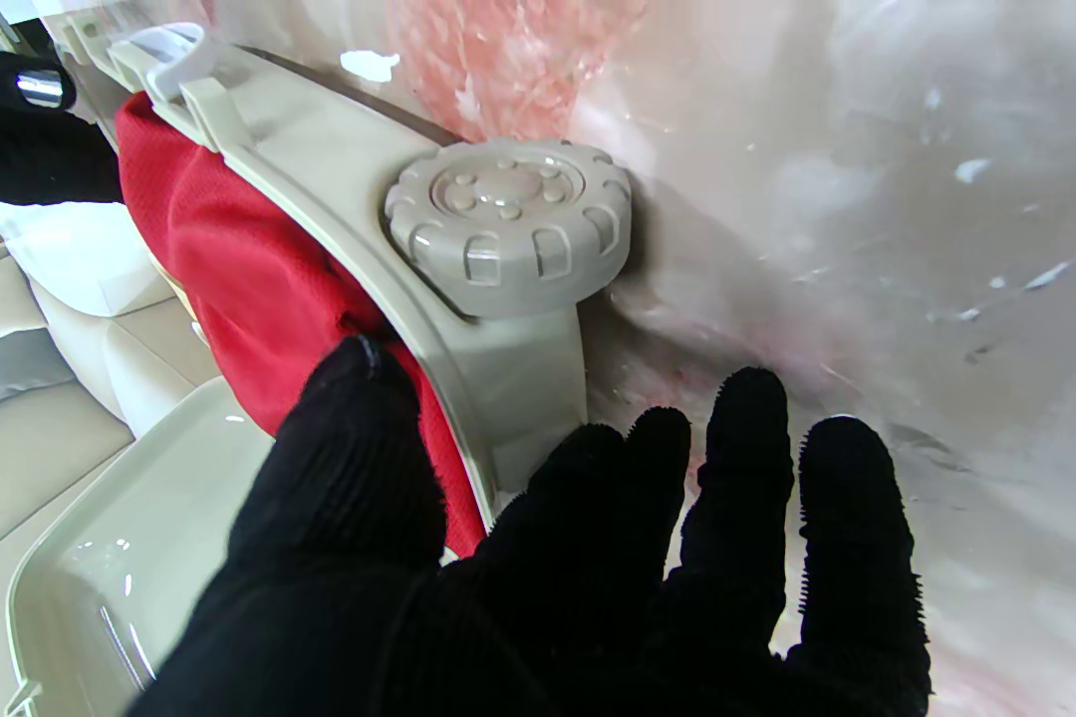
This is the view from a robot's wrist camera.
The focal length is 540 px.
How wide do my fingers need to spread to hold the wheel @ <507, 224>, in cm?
About 5.2 cm across.
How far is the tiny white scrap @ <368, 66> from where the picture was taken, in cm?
19.1 cm or so.
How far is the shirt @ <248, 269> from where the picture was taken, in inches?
The camera is 6.2 in from the shirt @ <248, 269>.
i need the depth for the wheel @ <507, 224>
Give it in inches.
About 4.3 in from the camera.
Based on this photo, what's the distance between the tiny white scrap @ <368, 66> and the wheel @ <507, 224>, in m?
The distance is about 0.123 m.
